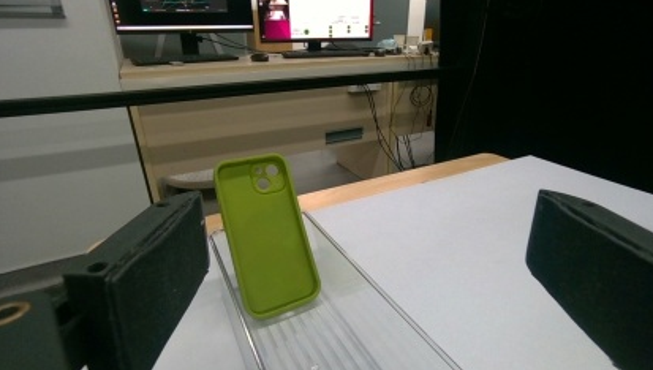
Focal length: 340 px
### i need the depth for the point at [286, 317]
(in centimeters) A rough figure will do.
Around 32 cm.

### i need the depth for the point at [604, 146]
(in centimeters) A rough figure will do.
Around 112 cm.

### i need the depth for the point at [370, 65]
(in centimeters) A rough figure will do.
Around 159 cm.

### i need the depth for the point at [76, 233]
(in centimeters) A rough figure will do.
Around 132 cm.

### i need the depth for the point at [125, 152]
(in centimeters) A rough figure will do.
Around 129 cm.

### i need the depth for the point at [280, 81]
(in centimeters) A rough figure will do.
Around 114 cm.

